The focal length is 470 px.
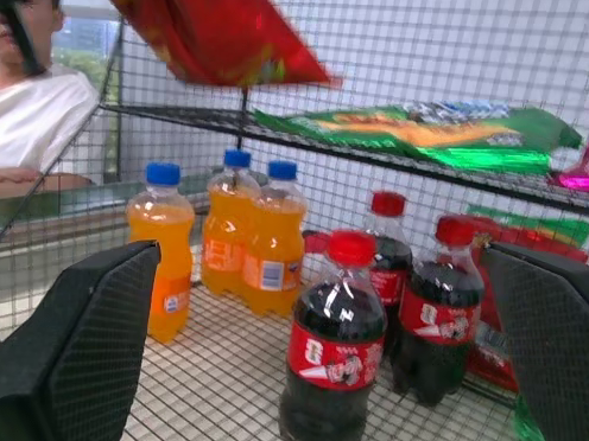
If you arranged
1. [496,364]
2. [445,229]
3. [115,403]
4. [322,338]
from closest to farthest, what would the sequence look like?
[115,403] → [322,338] → [445,229] → [496,364]

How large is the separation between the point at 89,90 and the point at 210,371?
85.5 centimetres

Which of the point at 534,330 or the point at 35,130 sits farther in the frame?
the point at 35,130

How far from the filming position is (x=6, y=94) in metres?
0.967

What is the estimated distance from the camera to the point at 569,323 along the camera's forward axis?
0.242 feet

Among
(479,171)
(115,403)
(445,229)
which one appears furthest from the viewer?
(445,229)

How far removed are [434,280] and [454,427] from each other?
121mm

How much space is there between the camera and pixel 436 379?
0.385 meters

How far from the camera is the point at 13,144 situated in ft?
3.220

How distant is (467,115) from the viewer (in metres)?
0.326

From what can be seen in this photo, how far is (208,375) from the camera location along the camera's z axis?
386 millimetres

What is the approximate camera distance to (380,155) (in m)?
0.243

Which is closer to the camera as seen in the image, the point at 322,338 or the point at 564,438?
the point at 564,438

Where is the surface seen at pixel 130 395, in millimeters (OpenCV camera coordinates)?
(-28, 30, 80)

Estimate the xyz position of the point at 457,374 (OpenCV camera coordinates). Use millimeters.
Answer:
(135, 127, 392)

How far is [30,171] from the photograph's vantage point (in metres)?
0.976

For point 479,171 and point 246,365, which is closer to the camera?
point 479,171

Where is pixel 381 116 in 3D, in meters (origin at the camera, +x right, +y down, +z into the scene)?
(0.058, -0.069, 0.318)

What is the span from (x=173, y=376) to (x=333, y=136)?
0.812 feet

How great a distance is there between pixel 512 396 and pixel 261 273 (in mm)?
253

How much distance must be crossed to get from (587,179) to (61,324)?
0.678ft

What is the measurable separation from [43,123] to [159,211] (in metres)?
0.765

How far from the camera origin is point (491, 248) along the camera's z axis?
10.0cm
